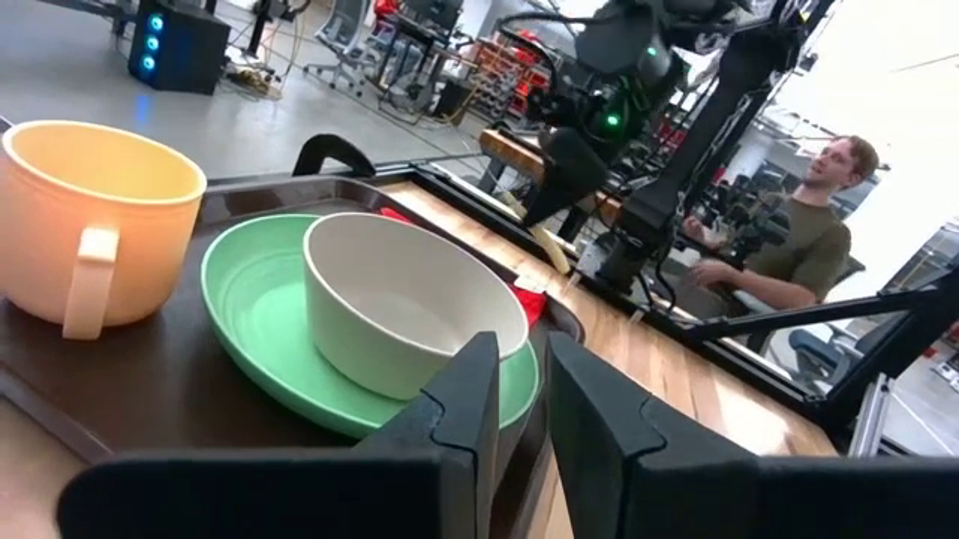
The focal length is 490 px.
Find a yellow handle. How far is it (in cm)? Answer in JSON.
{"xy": [87, 297], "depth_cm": 21.8}
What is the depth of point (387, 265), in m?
0.41
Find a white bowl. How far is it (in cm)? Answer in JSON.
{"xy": [405, 297], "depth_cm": 41.7}
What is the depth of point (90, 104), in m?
2.63
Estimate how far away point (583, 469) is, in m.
0.08
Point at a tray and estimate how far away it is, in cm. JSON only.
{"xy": [147, 390], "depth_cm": 25.4}
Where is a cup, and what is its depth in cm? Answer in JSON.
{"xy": [98, 234], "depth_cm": 22.0}
